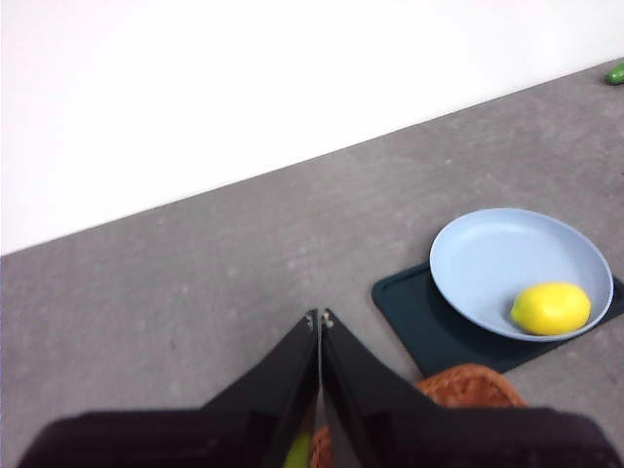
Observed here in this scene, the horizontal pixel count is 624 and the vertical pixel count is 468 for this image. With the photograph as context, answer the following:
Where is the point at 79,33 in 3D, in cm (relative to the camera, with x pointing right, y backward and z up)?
(-30.4, -56.3, 25.5)

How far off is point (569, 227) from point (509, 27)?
42.5cm

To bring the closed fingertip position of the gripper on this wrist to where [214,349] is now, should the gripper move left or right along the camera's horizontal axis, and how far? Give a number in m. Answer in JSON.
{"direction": "left", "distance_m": 0.126}

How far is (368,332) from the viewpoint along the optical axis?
0.524 meters

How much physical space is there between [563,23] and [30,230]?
0.998 metres

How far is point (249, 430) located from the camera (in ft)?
0.180

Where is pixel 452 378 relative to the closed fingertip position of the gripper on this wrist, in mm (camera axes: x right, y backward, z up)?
(120, -268, -103)

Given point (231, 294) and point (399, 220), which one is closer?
point (231, 294)

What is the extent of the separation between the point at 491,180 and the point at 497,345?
12.17 inches

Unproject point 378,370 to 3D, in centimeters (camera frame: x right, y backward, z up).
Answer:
(1.2, -9.3, -2.8)

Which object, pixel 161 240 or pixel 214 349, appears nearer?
pixel 214 349

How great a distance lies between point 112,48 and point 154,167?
0.597 feet

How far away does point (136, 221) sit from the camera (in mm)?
724

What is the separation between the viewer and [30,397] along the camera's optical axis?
20.02 inches

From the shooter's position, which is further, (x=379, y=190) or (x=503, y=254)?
(x=379, y=190)

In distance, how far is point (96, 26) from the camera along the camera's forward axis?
56.5 centimetres

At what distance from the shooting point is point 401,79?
778 mm

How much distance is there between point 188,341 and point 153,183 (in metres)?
0.299

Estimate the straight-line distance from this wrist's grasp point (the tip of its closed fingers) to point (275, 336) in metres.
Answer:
0.415

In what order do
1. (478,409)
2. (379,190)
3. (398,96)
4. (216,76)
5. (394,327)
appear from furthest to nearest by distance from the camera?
(398,96) → (379,190) → (216,76) → (394,327) → (478,409)

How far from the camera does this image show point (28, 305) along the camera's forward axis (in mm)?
613

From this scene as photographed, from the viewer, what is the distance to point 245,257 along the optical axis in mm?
637

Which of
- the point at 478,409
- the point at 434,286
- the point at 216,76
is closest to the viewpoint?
the point at 478,409

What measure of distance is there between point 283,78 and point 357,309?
1.262ft

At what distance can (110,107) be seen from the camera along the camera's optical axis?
628 millimetres

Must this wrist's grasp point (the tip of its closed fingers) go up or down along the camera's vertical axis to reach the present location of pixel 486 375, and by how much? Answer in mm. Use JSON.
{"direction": "down", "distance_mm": 100}

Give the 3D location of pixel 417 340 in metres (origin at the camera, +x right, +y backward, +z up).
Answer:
(0.112, -0.504, -0.121)
